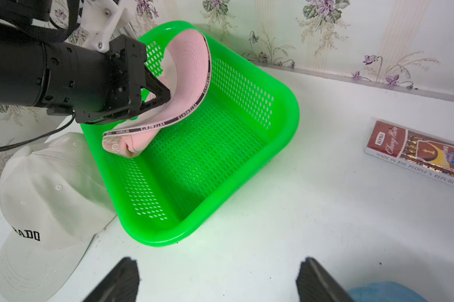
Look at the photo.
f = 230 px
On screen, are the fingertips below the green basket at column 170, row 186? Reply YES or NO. YES
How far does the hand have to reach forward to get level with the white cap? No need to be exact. roughly 192 mm
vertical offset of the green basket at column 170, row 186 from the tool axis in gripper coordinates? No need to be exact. down 159 mm
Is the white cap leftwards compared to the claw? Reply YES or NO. YES
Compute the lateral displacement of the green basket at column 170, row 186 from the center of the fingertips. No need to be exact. left 75 mm
